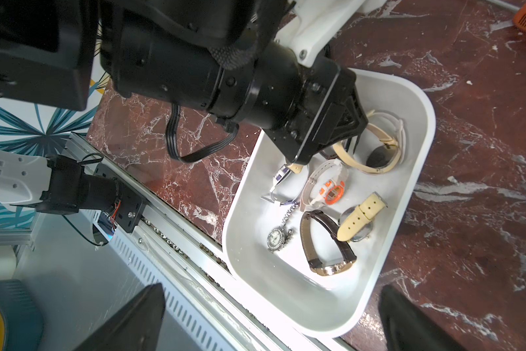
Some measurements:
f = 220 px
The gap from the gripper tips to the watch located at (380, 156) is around 213mm.
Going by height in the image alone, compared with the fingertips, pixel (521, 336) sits lower.
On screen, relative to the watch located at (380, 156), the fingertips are lower.
